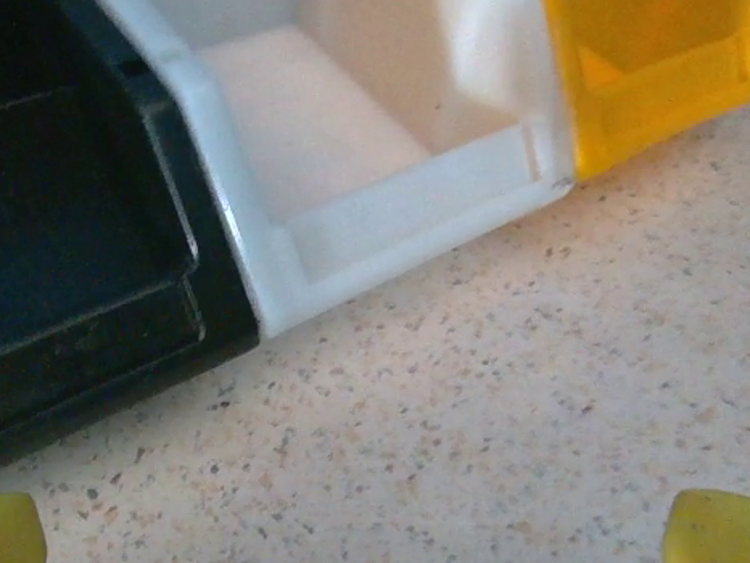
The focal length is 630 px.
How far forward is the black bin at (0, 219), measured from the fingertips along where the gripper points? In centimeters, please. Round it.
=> 14 cm
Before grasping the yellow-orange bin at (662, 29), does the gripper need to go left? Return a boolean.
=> False
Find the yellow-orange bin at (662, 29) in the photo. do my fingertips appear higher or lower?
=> Lower
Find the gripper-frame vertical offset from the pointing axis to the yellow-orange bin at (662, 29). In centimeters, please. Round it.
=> Up: 5 cm
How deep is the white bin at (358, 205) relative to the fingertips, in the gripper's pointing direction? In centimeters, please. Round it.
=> 10 cm
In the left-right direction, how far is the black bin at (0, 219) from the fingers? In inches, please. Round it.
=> Left: 5 in
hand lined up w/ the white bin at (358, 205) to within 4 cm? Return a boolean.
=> True
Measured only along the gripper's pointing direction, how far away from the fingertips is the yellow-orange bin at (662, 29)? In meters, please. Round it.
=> 0.24 m
